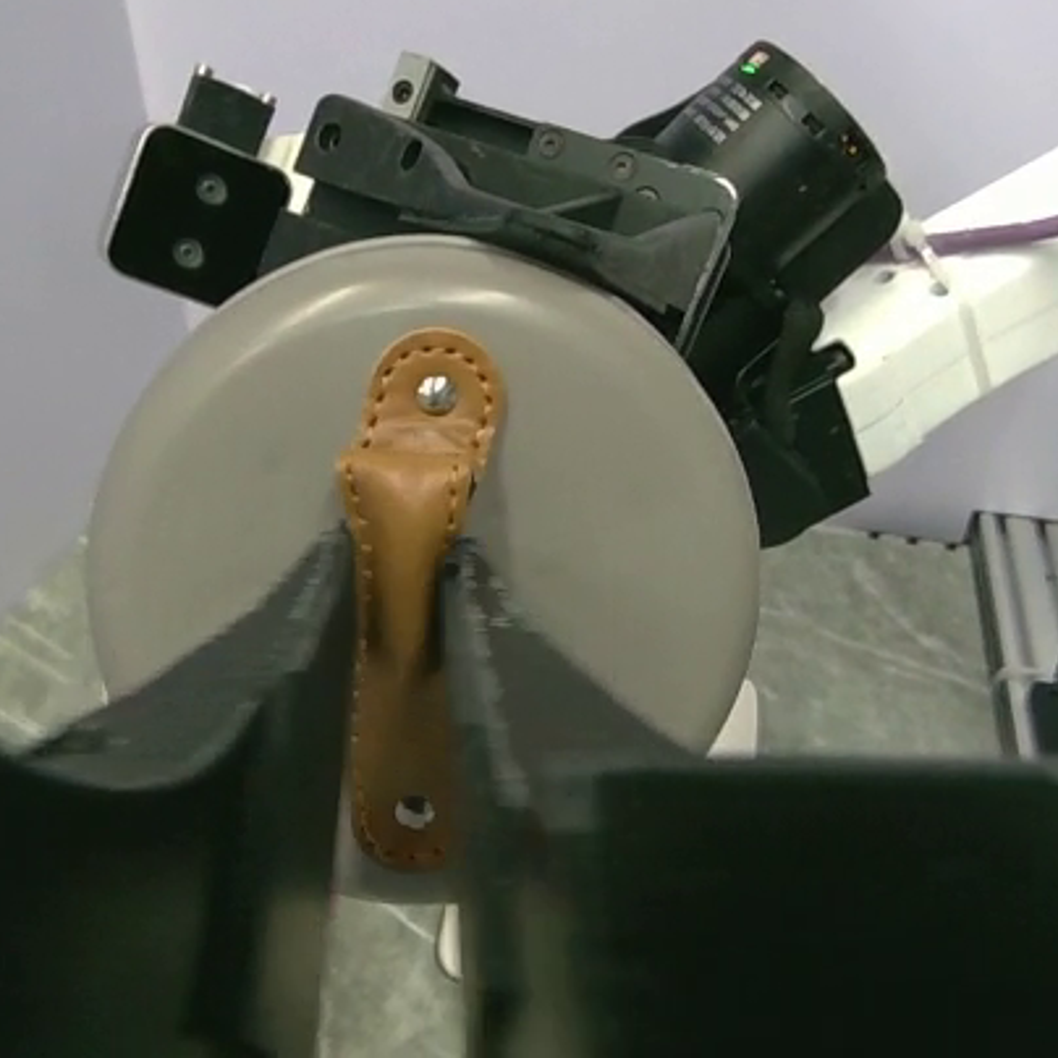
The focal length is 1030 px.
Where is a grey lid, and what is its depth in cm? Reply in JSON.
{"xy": [629, 511], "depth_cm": 15.6}
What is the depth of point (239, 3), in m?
0.794
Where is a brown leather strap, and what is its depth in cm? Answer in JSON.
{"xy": [415, 483], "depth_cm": 13.5}
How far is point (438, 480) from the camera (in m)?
0.136
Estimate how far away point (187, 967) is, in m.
0.062
